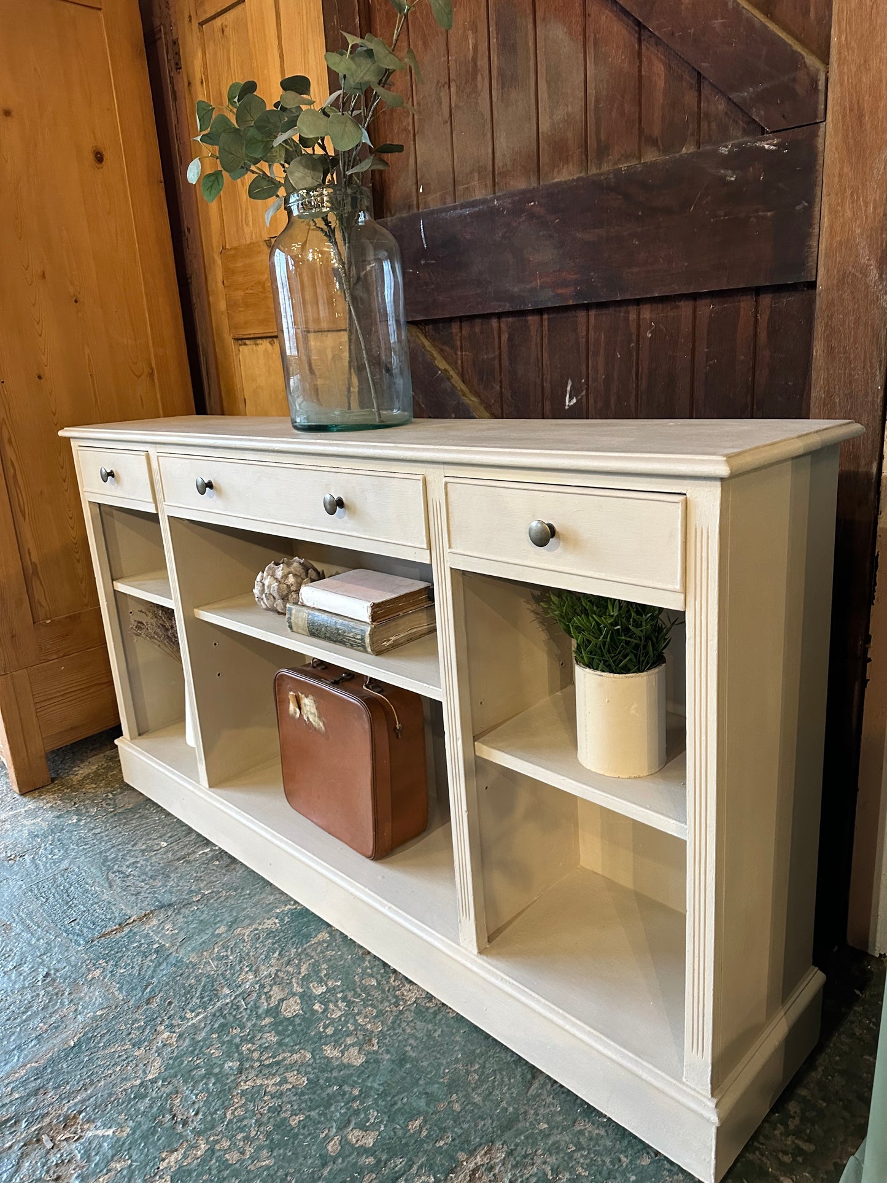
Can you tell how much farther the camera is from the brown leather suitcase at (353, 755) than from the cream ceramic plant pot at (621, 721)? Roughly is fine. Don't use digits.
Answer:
Thirty-nine centimetres
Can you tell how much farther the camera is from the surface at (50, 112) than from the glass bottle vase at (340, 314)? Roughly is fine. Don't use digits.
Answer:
Fifty-seven centimetres
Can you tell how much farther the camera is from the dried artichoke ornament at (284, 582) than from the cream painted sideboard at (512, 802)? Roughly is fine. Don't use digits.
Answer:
Thirty centimetres
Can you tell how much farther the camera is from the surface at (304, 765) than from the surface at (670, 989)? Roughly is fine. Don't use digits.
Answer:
Forty-one centimetres
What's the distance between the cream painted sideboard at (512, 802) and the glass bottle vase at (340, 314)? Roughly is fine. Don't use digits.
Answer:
Seventy-six centimetres
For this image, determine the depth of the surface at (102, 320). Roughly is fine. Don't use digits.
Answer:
Two hundred forty-three centimetres
